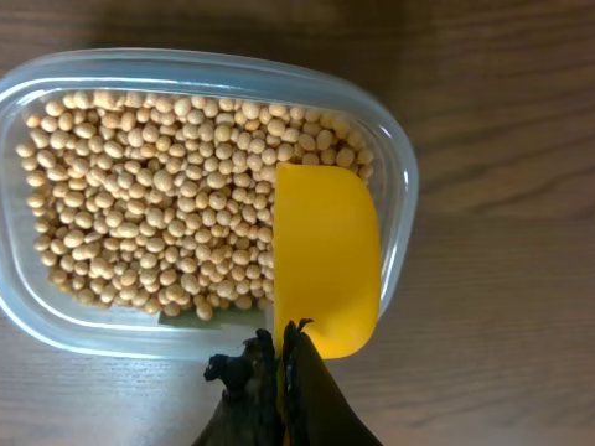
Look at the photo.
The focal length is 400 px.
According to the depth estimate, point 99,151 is 15.1 cm from the camera.
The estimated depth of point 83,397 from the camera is 26.6 cm.
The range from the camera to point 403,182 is 15.4 cm.
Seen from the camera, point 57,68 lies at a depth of 12.0 cm.
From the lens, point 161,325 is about 17.2 cm away.
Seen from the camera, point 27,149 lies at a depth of 14.1 cm.
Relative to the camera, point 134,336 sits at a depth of 16.7 cm.
